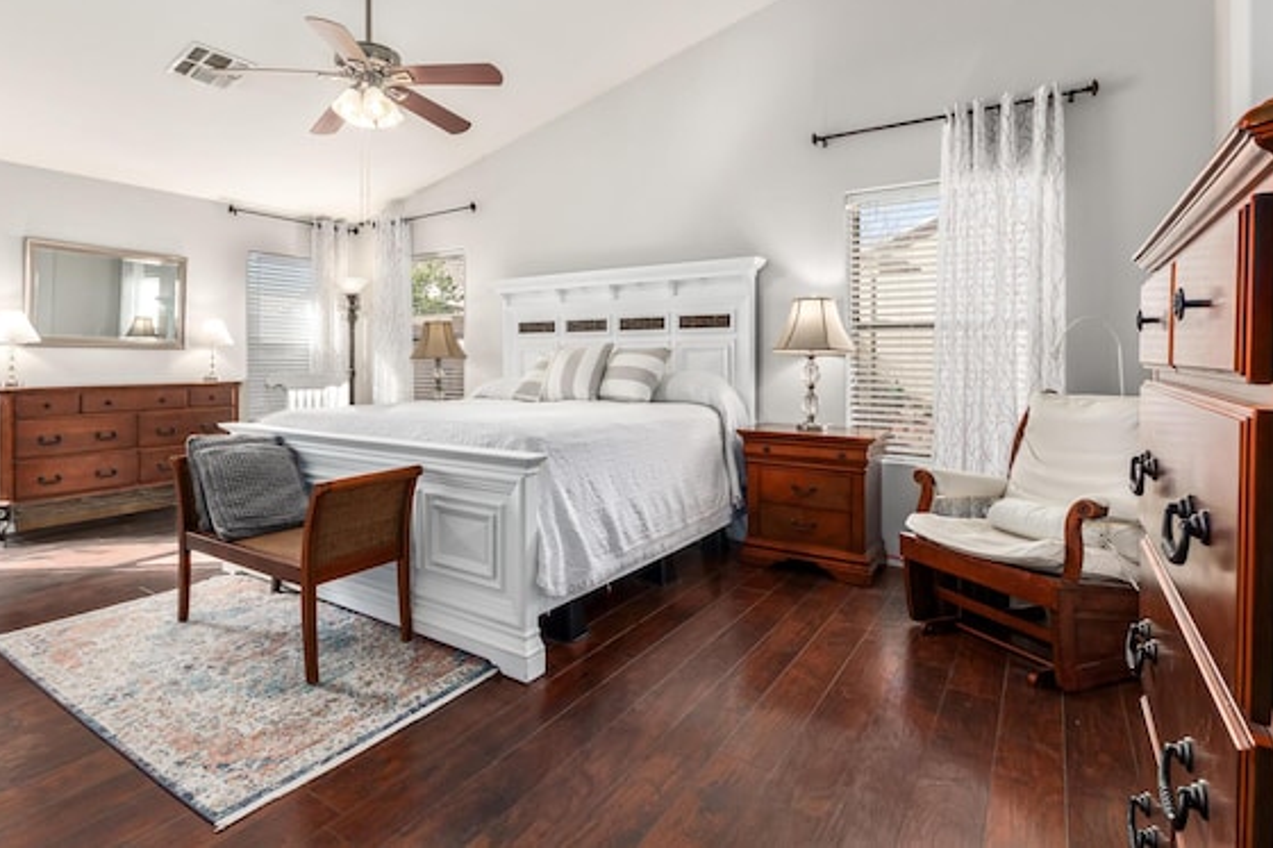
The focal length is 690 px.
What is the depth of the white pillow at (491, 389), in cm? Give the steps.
Edge pixels: (466, 398), (523, 379)
Physical span ≈ 42.1 cm
Apparent span = √((523 − 466)² + (398 − 379)²) = 60 px
Depth = focal length × physical span / apparent span = 690 × 42.1 / 60 = 484.1 cm
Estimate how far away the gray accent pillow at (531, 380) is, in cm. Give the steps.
Edge pixels: (540, 358), (533, 402)
Physical span ≈ 29.3 cm
Apparent span = √((540 − 533)² + (402 − 358)²) = 45 px
Depth = focal length × physical span / apparent span = 690 × 29.3 / 45 = 449.3 cm
